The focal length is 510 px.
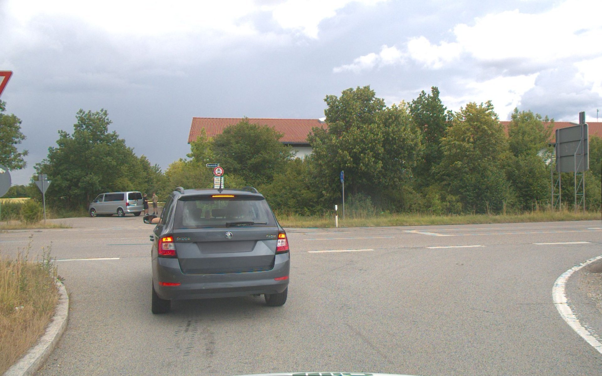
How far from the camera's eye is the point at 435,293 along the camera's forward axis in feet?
23.6

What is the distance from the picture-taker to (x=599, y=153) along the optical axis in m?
38.6

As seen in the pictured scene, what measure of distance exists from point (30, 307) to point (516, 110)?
43.2m

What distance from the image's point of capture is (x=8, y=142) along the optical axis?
2962 cm

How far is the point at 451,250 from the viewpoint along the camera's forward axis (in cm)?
1189

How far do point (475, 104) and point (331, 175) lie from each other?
1219 cm

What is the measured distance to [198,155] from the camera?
43219 millimetres

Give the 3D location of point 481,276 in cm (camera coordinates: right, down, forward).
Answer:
(294, 146, 849)

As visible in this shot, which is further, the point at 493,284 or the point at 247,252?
the point at 493,284

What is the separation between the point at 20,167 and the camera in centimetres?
3078

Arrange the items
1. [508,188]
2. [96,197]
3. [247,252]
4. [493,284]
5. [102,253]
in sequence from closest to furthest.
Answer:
[247,252]
[493,284]
[102,253]
[508,188]
[96,197]

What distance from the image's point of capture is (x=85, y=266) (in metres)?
10.1

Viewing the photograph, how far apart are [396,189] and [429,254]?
73.7ft

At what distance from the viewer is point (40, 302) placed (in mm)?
5938

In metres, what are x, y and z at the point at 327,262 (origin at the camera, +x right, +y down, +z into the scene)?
(0.45, 1.51, 10.38)

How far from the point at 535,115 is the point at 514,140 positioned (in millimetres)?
4860

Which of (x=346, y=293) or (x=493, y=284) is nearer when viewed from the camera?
(x=346, y=293)

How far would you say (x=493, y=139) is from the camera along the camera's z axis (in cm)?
3428

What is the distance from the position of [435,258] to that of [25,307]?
7.65 meters

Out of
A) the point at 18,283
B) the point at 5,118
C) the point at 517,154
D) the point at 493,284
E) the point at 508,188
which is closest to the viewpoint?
the point at 18,283

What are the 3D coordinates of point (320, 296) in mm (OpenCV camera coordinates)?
(204, 1485, 7087)

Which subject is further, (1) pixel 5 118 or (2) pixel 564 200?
(2) pixel 564 200

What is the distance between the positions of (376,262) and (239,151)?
28022mm
